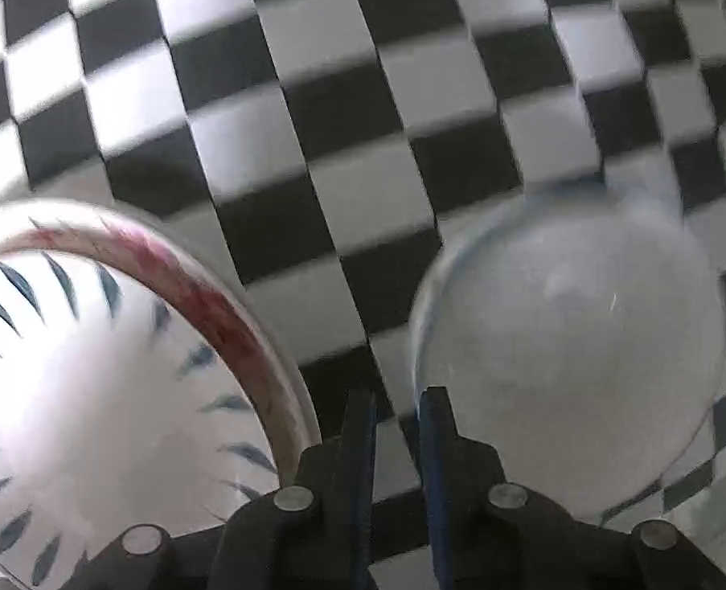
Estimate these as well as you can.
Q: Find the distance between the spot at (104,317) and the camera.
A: 7.1 inches
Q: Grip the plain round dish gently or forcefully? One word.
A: Gently
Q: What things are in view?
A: A patterned round dish, a plain whitish round dish, a black-and-white checkered surface and a dark gripper are in view.
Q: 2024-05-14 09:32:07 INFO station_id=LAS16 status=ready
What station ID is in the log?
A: The station ID in the log is LAS16.
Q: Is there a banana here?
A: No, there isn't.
